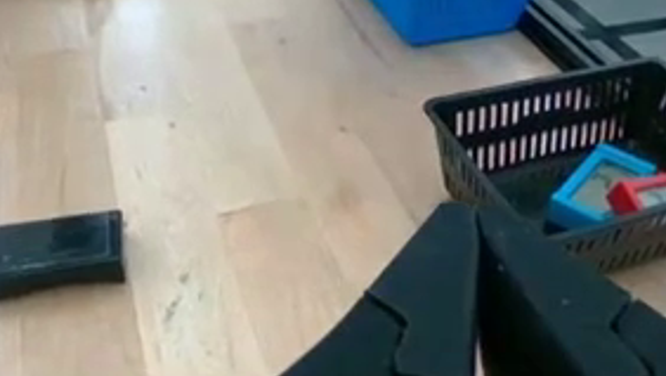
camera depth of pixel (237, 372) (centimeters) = 32.9
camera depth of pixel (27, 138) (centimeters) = 44.8
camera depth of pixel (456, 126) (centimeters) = 40.0
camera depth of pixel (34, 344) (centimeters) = 34.0
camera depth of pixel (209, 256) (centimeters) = 37.8
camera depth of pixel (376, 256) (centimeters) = 38.0
